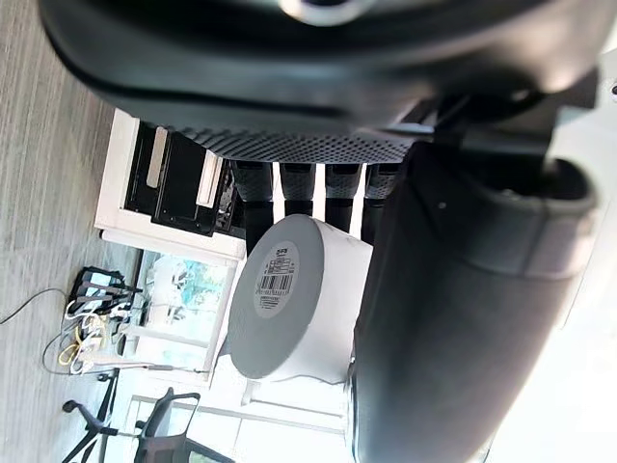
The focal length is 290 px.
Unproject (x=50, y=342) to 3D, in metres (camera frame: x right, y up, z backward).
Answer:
(-1.200, -0.429, -1.242)

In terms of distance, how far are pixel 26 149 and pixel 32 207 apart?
206 mm

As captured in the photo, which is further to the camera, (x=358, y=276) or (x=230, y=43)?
(x=358, y=276)

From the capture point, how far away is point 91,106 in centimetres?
113.3

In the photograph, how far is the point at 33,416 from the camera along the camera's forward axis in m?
1.22

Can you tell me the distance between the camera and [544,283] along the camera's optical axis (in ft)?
0.14

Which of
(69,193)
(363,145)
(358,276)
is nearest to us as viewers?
(363,145)

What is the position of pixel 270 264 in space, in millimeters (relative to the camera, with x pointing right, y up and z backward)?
(-22, -8, -121)

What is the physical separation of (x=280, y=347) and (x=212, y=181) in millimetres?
1118

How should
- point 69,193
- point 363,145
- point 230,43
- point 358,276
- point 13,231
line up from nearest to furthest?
point 230,43
point 363,145
point 358,276
point 13,231
point 69,193

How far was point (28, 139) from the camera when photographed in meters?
0.90

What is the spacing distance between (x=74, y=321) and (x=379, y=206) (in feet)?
5.83

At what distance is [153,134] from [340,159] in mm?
1564

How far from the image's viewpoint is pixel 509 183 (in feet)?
0.14

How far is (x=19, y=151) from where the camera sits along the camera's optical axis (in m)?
0.88

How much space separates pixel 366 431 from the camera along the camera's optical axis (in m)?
0.07

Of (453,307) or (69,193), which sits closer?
(453,307)

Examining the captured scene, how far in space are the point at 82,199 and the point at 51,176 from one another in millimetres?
211

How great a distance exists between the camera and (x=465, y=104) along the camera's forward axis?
0.05 metres

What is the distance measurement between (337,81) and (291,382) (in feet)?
0.30

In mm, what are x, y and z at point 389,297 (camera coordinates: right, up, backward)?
(13, -10, -55)

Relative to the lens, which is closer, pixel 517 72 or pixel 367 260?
pixel 517 72

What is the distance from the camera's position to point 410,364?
0.05m
